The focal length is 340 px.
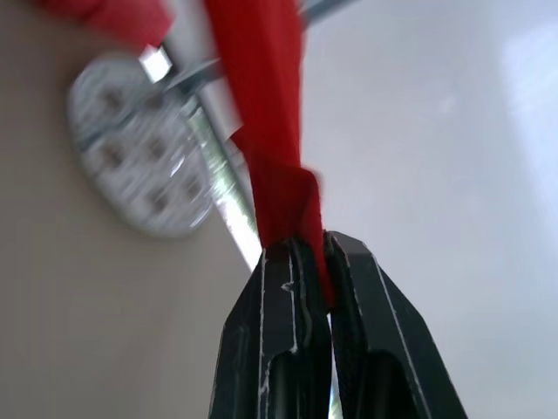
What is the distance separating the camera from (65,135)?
0.325 m

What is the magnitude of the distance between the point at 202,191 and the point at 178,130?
0.314 ft

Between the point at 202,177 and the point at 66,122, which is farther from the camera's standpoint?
the point at 202,177

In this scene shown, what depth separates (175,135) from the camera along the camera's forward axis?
19.14 inches

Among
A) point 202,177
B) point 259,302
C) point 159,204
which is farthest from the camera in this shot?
point 202,177

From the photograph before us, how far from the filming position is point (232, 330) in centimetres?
6.2

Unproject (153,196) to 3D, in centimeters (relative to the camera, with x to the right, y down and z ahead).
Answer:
(-14.7, -1.4, 40.3)

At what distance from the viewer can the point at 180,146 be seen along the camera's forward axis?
1.604 ft

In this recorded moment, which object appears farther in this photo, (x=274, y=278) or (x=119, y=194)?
(x=119, y=194)

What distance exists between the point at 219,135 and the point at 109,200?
0.372 meters

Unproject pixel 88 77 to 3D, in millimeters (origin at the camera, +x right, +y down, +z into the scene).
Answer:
(-207, -144, 368)

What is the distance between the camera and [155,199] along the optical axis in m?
0.405

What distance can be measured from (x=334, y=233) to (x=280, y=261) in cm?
1.7

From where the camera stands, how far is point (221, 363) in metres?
0.058

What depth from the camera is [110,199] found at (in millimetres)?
346

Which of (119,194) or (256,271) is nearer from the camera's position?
(256,271)

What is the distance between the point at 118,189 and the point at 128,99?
132 mm

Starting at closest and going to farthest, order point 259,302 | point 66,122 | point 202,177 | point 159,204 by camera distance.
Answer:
point 259,302, point 66,122, point 159,204, point 202,177

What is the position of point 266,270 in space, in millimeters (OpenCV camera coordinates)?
(-2, 13, 72)

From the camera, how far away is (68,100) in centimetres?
33.8

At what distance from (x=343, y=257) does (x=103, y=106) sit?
1.267 feet

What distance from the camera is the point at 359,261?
2.85 inches

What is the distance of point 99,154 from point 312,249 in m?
0.337
